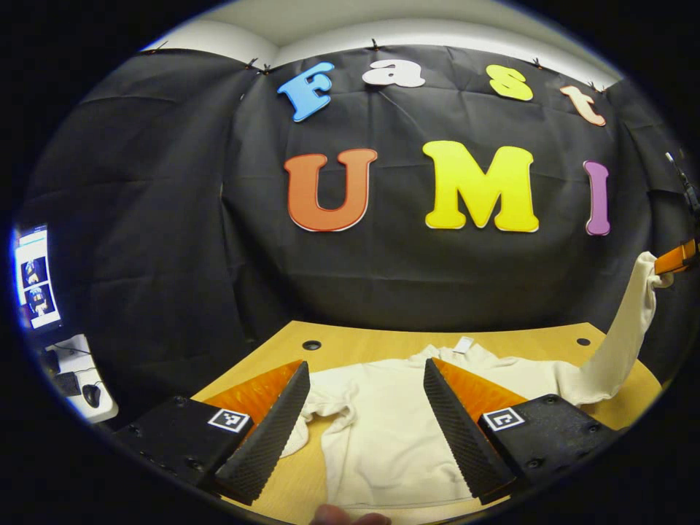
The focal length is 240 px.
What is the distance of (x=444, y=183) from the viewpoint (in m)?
0.58

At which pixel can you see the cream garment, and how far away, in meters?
(384,430), 0.256 meters

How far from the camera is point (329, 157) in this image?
2.220ft

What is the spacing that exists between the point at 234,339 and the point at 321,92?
1100 millimetres

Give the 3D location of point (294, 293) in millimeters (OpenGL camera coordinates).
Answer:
(-190, -119, -777)

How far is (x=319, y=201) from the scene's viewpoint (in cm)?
70.5

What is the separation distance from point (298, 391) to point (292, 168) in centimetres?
76.6

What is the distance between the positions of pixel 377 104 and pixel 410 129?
16.6cm

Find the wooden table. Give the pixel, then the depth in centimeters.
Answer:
(373,343), 58.4 centimeters

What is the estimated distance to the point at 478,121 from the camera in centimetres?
51.4

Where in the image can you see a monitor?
[36,281]

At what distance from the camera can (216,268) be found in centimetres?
73.5

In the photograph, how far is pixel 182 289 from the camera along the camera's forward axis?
2.072 ft

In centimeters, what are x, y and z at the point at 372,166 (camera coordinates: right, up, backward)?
(6.3, 32.7, -64.3)

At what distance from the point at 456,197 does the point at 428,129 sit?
0.27 meters

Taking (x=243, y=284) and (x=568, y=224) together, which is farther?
(x=243, y=284)

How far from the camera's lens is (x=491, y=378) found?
35.1 centimetres

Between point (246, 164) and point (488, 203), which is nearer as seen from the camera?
point (488, 203)

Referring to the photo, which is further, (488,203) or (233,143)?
(233,143)

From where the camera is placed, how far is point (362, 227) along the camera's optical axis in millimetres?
676
